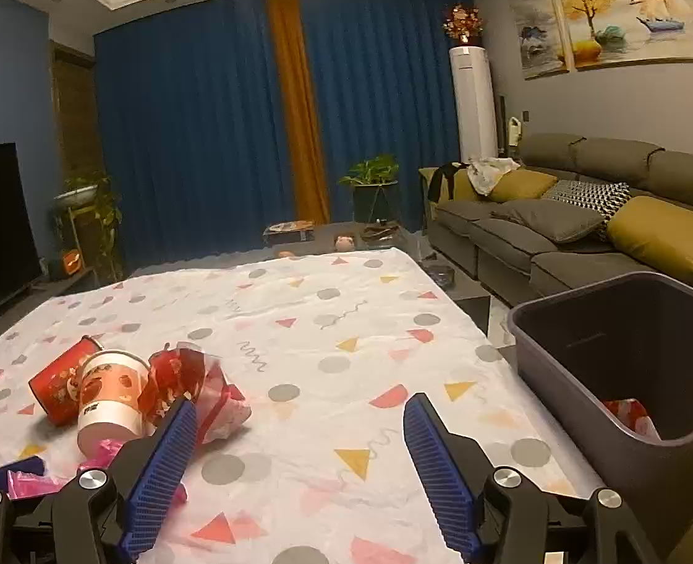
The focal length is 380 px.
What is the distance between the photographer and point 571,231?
5.127 ft

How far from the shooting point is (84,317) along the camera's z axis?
534mm

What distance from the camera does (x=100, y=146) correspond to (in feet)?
9.331

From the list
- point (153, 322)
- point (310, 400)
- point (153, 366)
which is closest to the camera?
point (153, 366)

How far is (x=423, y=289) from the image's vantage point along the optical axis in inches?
20.82

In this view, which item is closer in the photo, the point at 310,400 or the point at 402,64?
the point at 310,400

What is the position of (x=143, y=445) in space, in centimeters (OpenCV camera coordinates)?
(-5.2, 4.2, 8.3)

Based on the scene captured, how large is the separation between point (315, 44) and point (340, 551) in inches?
139.57

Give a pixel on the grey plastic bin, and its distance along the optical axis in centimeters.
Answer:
[609,449], 18.0 centimeters

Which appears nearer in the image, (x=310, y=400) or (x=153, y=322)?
(x=310, y=400)

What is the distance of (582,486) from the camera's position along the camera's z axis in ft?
0.633

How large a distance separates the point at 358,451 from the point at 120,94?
3.709 m

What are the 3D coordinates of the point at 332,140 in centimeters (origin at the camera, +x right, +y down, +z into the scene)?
(-9.5, -123.3, 319.8)

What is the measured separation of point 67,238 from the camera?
198.1 centimetres

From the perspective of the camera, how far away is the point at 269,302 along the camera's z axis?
0.526m

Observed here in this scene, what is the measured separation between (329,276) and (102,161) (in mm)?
3342

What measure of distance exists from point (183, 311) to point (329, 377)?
287 mm

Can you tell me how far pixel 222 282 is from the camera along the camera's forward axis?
0.622 m
